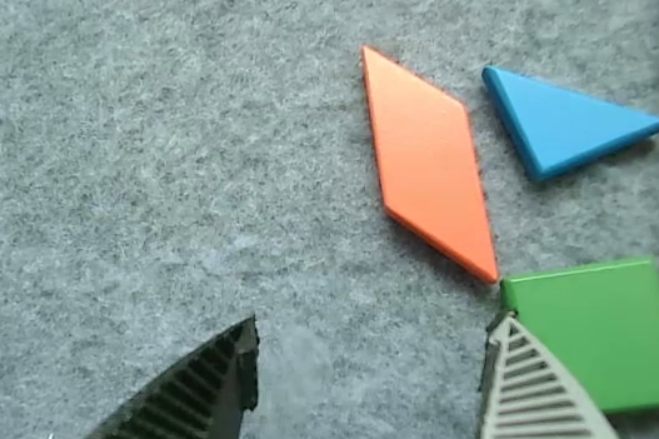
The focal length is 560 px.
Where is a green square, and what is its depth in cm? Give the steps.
Pixel: (608, 327)
Opposite edges: (583, 265), (606, 411)
Size in pixels = sqrt((606 - 583)^2 + (411 - 265)^2) = 148 px
Physical size ≈ 3.4 cm
Distance = focal length * physical size / size in pixels = 560 * 3.4 / 148 = 12.9 cm
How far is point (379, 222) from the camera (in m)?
0.157
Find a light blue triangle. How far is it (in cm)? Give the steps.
Pixel: (565, 119)
Opposite edges: (550, 177), (577, 91)
Size in pixels = sqrt((577 - 550)^2 + (177 - 91)^2) = 90 px
Physical size ≈ 2.3 cm
Distance = focal length * physical size / size in pixels = 560 * 2.3 / 90 = 14.3 cm
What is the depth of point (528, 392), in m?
0.096
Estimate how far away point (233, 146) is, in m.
0.170
